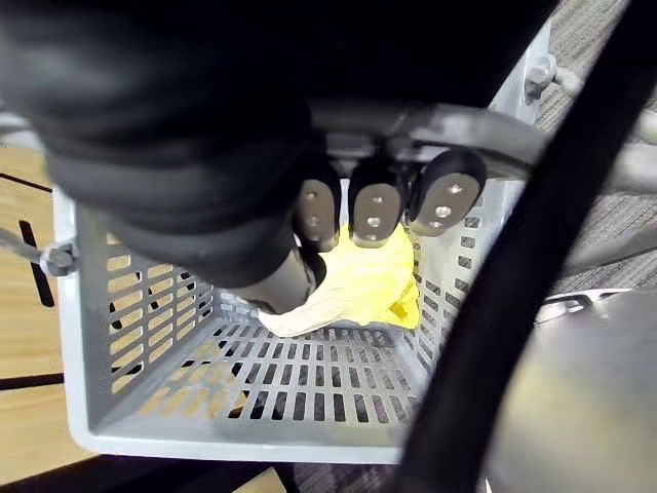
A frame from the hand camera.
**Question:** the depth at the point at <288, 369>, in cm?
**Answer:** 30.8 centimeters

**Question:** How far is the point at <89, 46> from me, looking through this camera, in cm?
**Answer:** 3.8 centimeters

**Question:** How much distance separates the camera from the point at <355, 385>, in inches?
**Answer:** 11.6 inches

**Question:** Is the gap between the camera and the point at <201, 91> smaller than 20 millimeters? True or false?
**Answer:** False

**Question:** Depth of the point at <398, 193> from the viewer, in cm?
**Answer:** 8.3 centimeters

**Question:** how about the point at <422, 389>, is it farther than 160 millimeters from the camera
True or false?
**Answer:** True

